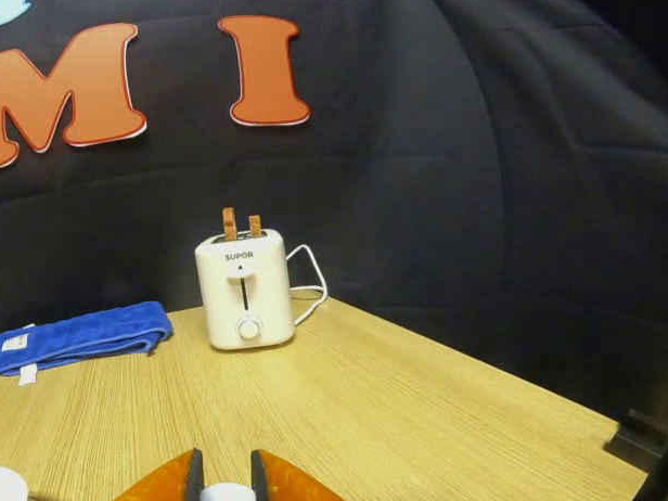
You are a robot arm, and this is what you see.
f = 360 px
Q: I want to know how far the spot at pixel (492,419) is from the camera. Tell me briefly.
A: Depth: 0.260 metres.
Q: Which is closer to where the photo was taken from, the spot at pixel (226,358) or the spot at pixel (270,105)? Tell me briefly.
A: That would be the spot at pixel (226,358).
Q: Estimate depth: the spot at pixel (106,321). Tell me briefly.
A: About 0.551 metres from the camera.
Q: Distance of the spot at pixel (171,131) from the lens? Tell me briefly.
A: The camera is 0.598 metres from the spot at pixel (171,131).
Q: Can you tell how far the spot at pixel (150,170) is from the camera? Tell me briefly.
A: The camera is 0.594 metres from the spot at pixel (150,170).
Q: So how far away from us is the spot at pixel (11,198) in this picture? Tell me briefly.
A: Roughly 0.451 metres.
